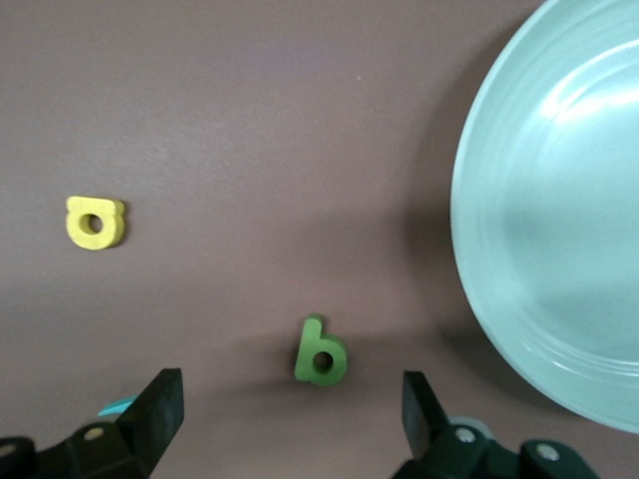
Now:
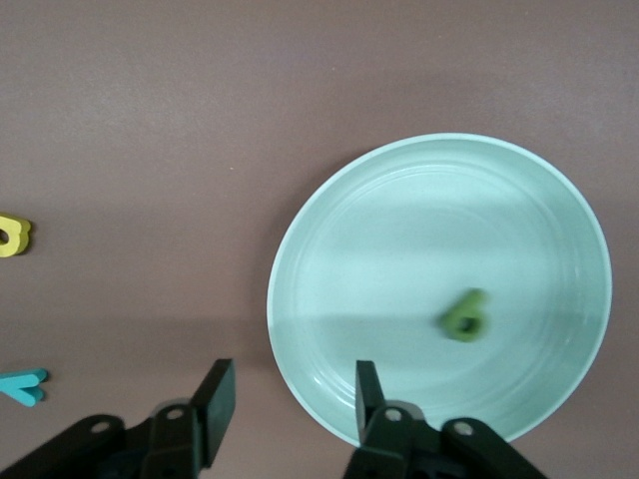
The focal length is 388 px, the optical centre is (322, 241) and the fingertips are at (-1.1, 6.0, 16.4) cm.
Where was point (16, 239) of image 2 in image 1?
[111, 223]
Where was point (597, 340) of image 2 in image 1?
out of view
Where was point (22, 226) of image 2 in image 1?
[116, 206]
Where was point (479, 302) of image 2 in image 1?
out of view
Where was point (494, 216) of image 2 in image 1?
out of view
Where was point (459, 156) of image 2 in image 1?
out of view
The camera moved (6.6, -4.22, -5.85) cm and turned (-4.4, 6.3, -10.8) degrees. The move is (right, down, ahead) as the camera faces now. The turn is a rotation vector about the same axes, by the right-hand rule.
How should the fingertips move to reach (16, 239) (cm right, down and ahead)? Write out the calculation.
Same point in image 1: (111, 223)
Lens distortion: small
With the camera's turn undone = (111, 223) rotated by (4.4, -6.3, 10.8) degrees = (60, 144)
Disparity in y = 144 - 239 = -95 px
Pixels from centre = 144 - 241 = -97 px
Depth = (focal length * move down - pixels from centre * move ahead) / disparity = (388 * (-4.22) - (-97) * (-5.85)) / (-95) = (-1637.36 - 567.45) / (-95) = -2204.81 / (-95) = 23.2 cm
Right of the camera: about -18.5 cm
Down from the camera: about -0.1 cm
From the fingertips = (right, down, depth) - fingertips = (-18.5, -0.1, 23.2) - (-1.1, 6.0, 16.4) = (-17.4, -6.1, 6.8) cm
Is that point where the fingertips would close? no
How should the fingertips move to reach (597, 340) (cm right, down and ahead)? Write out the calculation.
Same point in image 1: out of view, so can't triangulate
Depth: about 22.5 cm
Right of the camera: about 16.2 cm
Down from the camera: about 5.9 cm
From the fingertips = (right, down, depth) - fingertips = (16.2, 5.9, 22.5) - (-1.1, 6.0, 16.4) = (17.3, -0.1, 6.1) cm
Is that point where the fingertips would close? no
